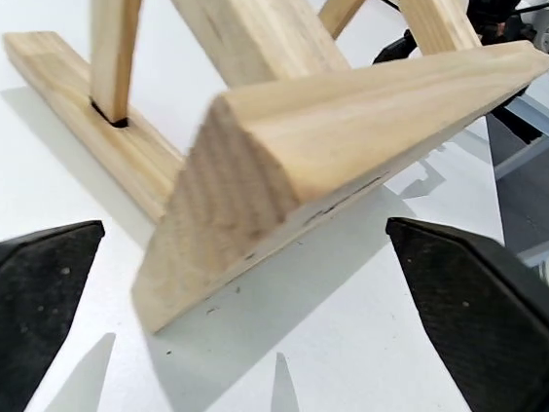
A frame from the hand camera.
Which of the two, the surface at [129, 250] or the surface at [420, 185], is further from the camera?
a: the surface at [420, 185] b: the surface at [129, 250]
a
please estimate depth for the surface at [284, 267]
a: 0.836m b: 0.191m c: 0.313m d: 0.511m
b
Quick one: depth of the surface at [199, 291]?
a: 0.345m b: 0.095m c: 0.181m
b
Give me the range from the camera to the surface at [20, 109].
a: 0.187m b: 0.265m c: 0.132m
a
Give an estimate of the distance between the surface at [284, 267] and the surface at [20, 109].
a: 0.041m b: 0.437m c: 0.199m d: 0.090m
c
